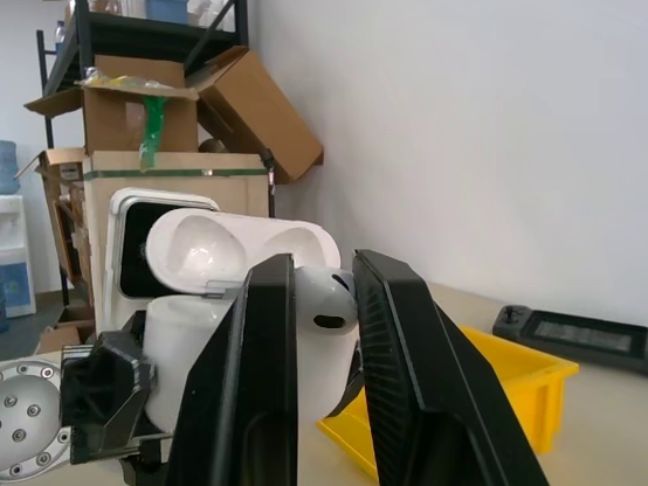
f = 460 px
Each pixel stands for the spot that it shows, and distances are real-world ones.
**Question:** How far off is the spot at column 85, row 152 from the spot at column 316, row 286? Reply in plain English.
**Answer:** That's roughly 38.9 inches.

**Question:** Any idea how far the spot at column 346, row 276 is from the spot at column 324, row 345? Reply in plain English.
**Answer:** About 0.7 inches.

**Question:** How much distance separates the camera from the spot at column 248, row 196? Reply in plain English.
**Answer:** Roughly 41.9 inches from the viewpoint.

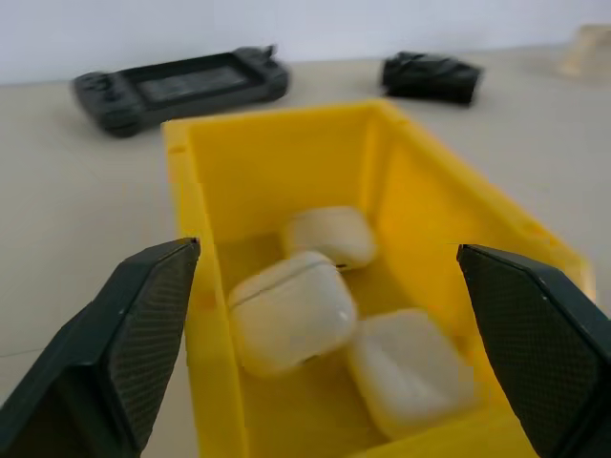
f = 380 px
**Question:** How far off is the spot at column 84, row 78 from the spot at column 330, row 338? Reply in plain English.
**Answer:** That's roughly 16.0 inches.

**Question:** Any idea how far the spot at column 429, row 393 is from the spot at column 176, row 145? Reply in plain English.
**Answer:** About 6.4 inches.

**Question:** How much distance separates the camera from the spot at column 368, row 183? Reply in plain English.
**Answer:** Roughly 9.7 inches from the viewpoint.

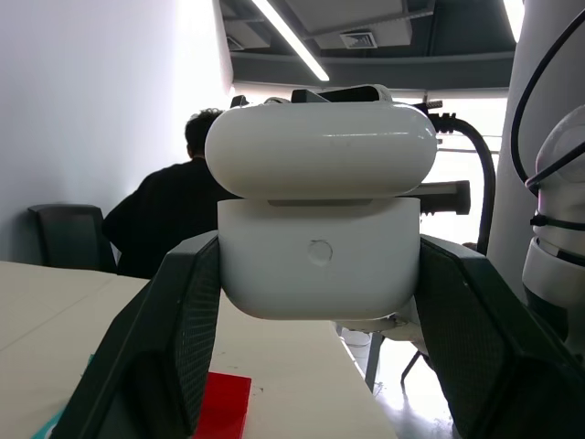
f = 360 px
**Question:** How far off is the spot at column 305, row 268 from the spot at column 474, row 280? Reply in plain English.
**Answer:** That's roughly 1.5 inches.

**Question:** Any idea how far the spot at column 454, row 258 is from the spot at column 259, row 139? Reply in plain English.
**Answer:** About 2.0 inches.

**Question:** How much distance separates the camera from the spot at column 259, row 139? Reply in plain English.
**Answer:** Roughly 3.0 inches from the viewpoint.

